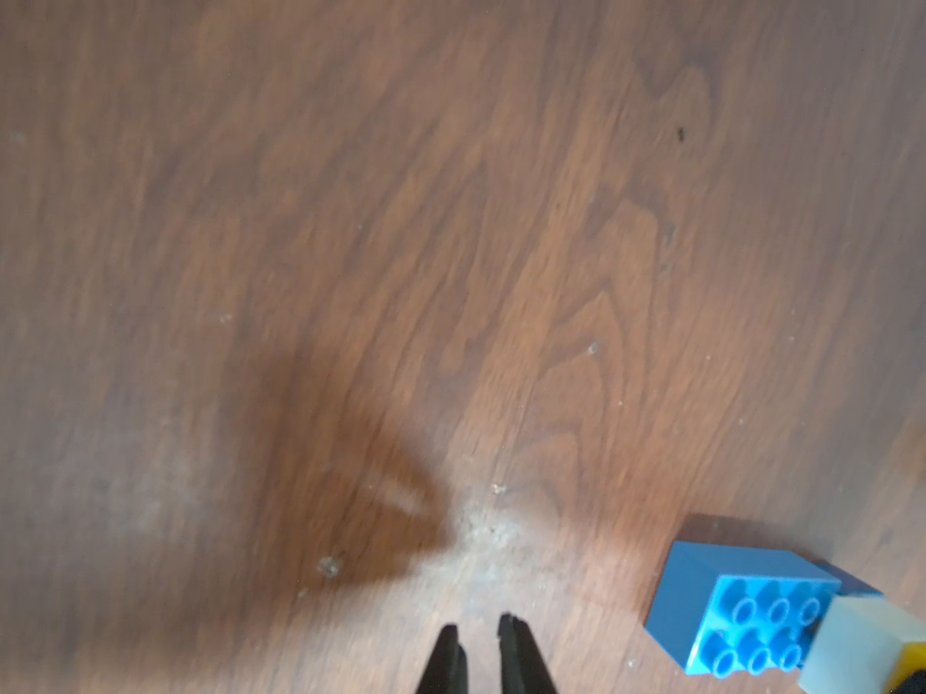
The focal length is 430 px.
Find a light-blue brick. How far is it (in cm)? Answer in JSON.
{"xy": [741, 602], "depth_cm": 12.8}
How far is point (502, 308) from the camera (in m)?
0.100
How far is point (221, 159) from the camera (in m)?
0.075
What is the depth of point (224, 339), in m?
0.081
